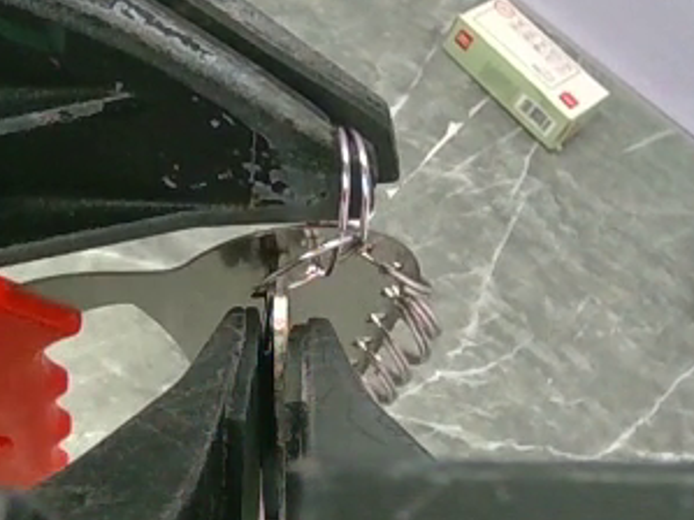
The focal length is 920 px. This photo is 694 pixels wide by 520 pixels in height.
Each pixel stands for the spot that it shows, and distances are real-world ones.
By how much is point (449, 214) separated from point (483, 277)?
0.048 m

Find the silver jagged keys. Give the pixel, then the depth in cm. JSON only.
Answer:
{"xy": [388, 305], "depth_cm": 14.7}

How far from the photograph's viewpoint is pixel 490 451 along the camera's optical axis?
510 millimetres

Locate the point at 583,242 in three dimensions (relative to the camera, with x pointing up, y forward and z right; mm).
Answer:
(12, 621, 159)

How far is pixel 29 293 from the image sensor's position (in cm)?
15.3

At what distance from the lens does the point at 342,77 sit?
13.5 cm

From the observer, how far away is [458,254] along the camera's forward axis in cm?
57.6

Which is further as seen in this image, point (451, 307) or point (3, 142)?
point (451, 307)

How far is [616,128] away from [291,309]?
2.001ft

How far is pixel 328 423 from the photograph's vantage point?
9.7cm

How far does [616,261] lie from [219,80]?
1.767 ft

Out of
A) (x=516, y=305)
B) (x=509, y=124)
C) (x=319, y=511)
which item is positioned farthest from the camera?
(x=509, y=124)

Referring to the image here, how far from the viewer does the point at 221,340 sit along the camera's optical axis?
0.129 meters

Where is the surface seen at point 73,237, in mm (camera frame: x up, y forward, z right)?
(4, 141, -43)

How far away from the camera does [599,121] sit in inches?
27.44

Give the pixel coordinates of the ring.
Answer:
(353, 172)

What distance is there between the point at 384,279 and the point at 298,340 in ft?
0.073

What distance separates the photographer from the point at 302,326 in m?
0.136

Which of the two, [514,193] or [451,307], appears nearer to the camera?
[451,307]
